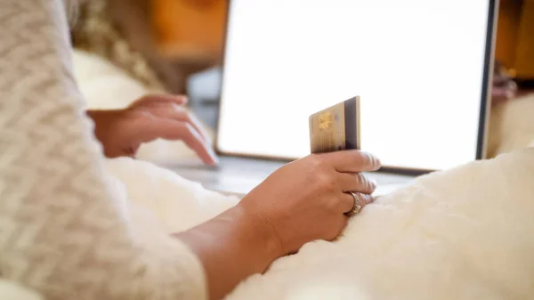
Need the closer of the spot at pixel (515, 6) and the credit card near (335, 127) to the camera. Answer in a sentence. In the comparison between the spot at pixel (515, 6) and the credit card near (335, 127), the closer to the camera is the credit card near (335, 127).
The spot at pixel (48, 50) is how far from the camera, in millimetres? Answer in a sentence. The estimated depth of the spot at pixel (48, 50) from the camera is 371 millimetres.
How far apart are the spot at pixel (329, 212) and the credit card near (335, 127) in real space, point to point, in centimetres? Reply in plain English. Straight-line distance, the spot at pixel (329, 212) to the credit card near (335, 127): 7.5 centimetres.
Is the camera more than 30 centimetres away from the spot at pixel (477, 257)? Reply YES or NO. YES.
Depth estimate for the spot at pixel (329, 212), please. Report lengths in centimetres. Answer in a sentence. From the viewpoint of this photo, the spot at pixel (329, 212) is 46.7 centimetres away.
